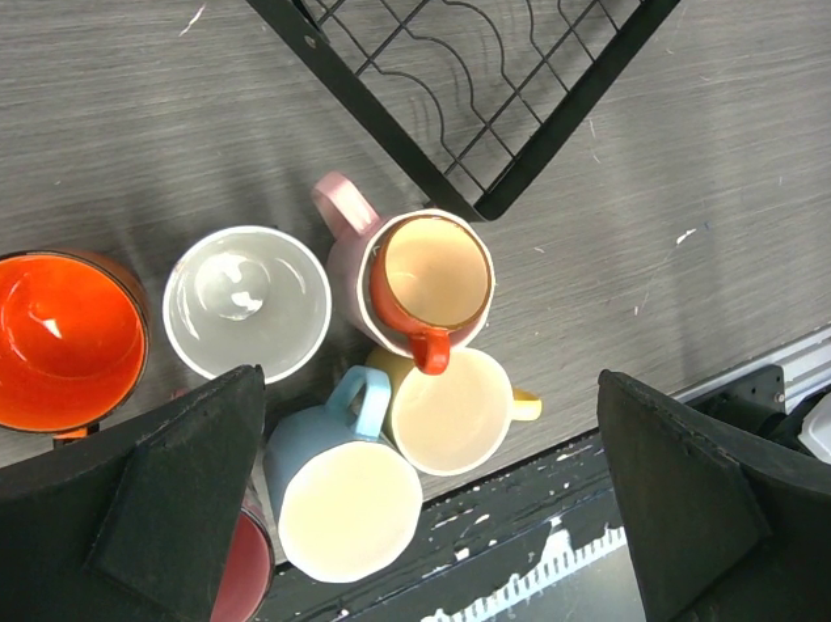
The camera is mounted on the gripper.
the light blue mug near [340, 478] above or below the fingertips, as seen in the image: below
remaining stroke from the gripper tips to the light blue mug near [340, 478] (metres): 0.046
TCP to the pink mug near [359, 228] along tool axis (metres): 0.149
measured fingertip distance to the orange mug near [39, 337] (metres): 0.294
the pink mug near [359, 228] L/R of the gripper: left
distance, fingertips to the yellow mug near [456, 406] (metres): 0.202
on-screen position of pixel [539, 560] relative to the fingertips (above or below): below
